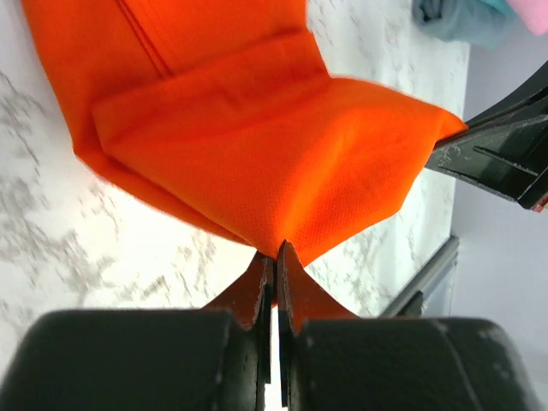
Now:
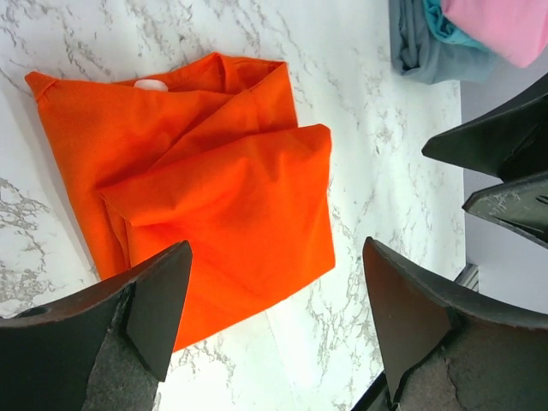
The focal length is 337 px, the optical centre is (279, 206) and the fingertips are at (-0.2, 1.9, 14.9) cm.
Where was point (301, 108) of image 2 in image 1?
[321, 43]
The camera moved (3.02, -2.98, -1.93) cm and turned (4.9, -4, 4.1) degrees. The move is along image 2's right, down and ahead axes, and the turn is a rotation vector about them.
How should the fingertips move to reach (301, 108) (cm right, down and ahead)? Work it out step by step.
Match in image 1: (321, 43)
Lens distortion: small
With the camera's turn undone = (321, 43) rotated by (-4.9, 4, -4.1) degrees = (333, 73)
Shift in y = 73 - 108 = -35 px
Pixels from centre = 73 - 206 = -133 px
Depth = (focal length × move down - pixels from centre × move ahead) / shift = (337 × (-2.98) - (-133) × (-1.93)) / (-35) = (-1004.26 - 256.69) / (-35) = -1260.95 / (-35) = 36.0 cm
Right of the camera = (x - centre x) × depth / focal length = (301 - 279) × 36.0 / 337 = 2.4 cm
Down from the camera = (y - centre y) × depth / focal length = (108 - 206) × 36.0 / 337 = -10.5 cm
Offset = (right, down, depth) - fingertips = (2.4, -10.5, 36.0) - (-0.2, 1.9, 14.9) = (2.6, -12.4, 21.1) cm
Between the fingers? no
